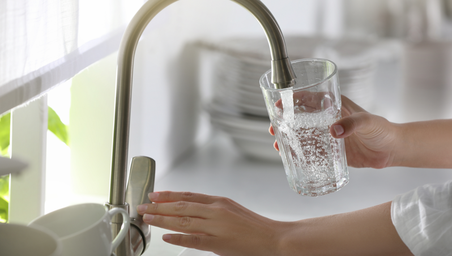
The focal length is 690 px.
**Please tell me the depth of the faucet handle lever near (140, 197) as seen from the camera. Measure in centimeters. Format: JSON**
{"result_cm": 74.7}

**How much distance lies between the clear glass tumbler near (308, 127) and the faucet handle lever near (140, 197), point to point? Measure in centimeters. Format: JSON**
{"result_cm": 20.2}

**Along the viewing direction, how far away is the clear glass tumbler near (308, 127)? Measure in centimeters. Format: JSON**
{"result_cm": 68.3}

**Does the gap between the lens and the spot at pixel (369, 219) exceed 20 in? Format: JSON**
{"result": true}

